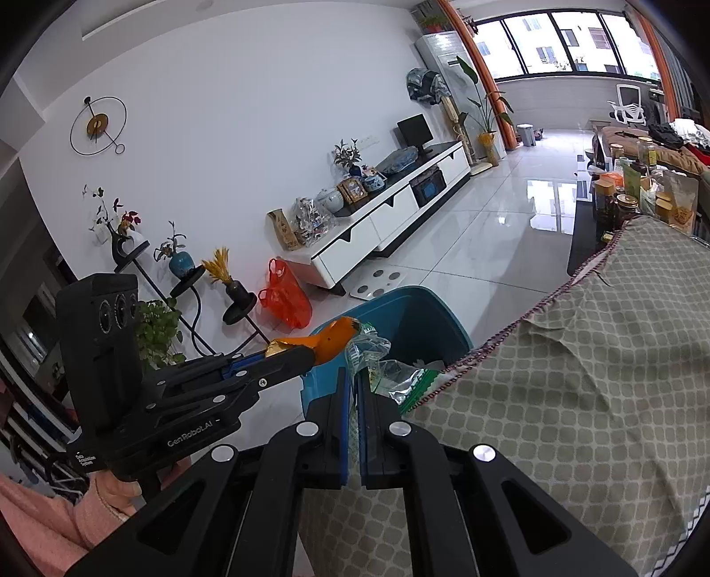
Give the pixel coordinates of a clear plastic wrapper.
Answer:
(375, 357)

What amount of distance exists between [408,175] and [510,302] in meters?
1.227

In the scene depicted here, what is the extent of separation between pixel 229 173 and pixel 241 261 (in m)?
0.542

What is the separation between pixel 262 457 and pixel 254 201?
168.4 centimetres

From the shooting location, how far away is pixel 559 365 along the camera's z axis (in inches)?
5.20

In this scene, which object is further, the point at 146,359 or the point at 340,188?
the point at 340,188

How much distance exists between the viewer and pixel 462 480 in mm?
61

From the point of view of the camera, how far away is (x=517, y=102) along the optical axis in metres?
2.600

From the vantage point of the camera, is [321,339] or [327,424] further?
[321,339]

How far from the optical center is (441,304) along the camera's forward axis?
0.320 meters

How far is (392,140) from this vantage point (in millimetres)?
2080

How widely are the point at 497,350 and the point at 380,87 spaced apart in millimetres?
2644

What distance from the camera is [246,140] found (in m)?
1.368

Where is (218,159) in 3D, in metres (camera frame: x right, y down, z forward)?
(-0.773, -0.855, 1.295)

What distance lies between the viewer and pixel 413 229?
6.402ft

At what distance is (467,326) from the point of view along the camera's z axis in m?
1.095

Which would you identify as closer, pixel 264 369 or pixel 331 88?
pixel 264 369

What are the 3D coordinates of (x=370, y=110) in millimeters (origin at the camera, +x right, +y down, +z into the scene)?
(162, -1649, 1870)
